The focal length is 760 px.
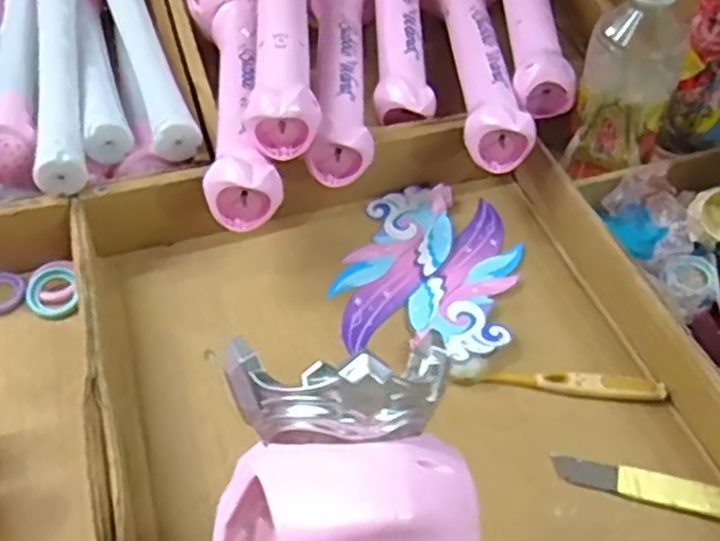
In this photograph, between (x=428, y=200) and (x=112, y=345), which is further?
(x=428, y=200)

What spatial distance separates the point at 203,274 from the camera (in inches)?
21.54

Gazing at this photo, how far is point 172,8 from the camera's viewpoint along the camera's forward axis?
27.08 inches

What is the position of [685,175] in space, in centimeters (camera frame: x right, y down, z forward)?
(25.5, -7.5, 59.3)

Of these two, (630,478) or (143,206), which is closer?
(630,478)

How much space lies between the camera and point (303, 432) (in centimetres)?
23.9

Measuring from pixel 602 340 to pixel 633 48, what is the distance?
0.208 metres

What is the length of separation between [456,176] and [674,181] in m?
0.171

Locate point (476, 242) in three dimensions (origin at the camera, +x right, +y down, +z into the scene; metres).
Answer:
(0.088, -0.021, 0.571)

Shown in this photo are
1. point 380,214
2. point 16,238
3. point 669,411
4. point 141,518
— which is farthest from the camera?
point 380,214

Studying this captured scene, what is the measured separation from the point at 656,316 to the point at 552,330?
2.71 inches

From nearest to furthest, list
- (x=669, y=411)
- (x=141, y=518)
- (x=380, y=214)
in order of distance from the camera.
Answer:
(x=141, y=518), (x=669, y=411), (x=380, y=214)

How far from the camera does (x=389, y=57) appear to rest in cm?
61.2

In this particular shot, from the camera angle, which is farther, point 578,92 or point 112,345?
point 578,92

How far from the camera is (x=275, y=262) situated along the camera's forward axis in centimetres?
55.5

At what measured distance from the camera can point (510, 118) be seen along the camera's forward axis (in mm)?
520

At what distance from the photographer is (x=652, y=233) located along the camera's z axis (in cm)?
55.5

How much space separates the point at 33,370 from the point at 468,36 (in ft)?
1.383

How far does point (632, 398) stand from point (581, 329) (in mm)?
64

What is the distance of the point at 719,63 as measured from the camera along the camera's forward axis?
1.763ft

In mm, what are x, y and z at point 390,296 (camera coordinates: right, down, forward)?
(22, 18, 534)

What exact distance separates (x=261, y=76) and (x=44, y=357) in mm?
234

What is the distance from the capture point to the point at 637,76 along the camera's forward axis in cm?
55.5
